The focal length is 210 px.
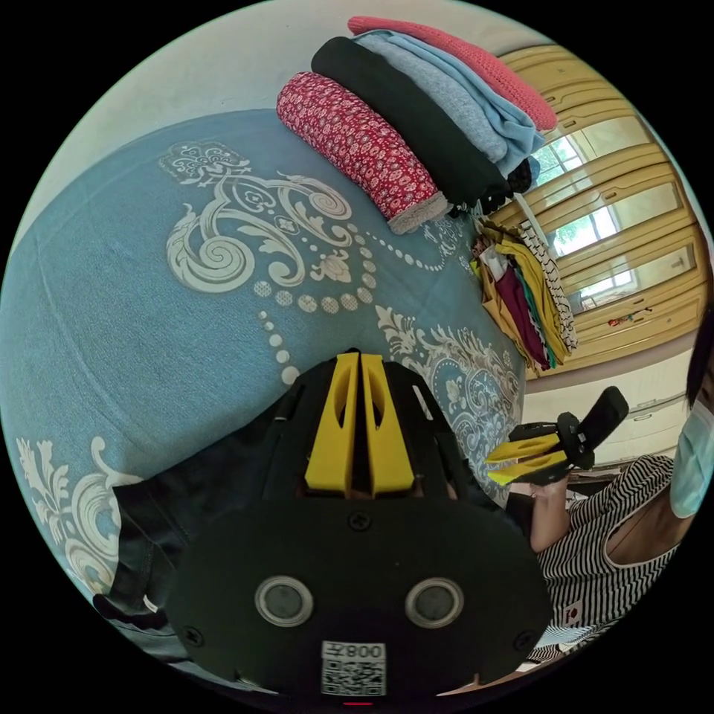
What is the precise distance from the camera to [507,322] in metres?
0.457

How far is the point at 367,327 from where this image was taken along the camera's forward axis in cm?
22.1

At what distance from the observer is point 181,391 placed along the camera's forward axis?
0.384ft

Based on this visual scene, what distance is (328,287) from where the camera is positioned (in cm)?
20.5

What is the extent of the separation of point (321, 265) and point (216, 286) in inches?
4.30

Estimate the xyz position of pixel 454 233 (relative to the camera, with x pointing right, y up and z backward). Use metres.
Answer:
(0.248, 0.345, -0.455)

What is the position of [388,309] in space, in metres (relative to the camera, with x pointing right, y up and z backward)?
(0.034, 0.066, -0.246)

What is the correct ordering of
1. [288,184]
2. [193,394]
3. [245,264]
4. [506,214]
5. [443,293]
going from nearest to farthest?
[193,394], [245,264], [288,184], [443,293], [506,214]

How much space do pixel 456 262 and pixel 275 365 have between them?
1.422ft

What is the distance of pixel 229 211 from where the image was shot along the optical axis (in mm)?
157

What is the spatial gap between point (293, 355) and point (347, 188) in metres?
0.289

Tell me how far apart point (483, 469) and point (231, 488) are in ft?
1.186

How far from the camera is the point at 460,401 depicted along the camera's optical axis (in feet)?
0.948

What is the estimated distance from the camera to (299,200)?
8.24 inches

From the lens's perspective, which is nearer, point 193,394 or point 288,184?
point 193,394

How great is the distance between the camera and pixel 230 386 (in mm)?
139

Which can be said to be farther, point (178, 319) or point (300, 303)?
point (300, 303)

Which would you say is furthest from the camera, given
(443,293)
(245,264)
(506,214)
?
(506,214)

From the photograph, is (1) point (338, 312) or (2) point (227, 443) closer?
(2) point (227, 443)

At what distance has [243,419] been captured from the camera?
0.459 feet

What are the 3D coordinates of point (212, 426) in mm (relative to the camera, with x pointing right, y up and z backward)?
(-107, -45, -125)

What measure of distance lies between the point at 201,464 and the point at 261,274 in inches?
6.41

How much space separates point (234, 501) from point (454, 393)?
0.944ft
